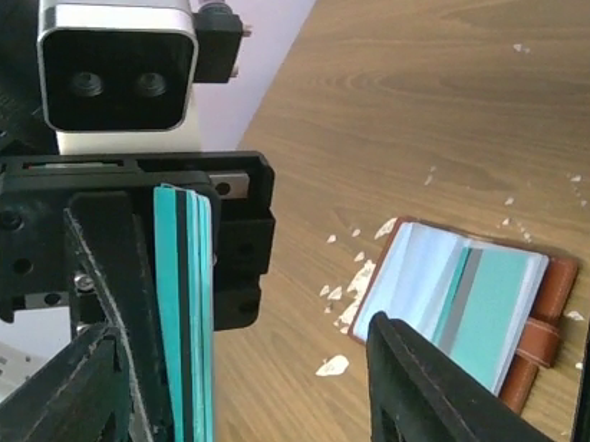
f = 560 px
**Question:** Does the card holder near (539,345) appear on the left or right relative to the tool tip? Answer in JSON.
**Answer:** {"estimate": "right"}

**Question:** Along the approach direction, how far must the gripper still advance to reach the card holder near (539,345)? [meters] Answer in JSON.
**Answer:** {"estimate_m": 0.149}

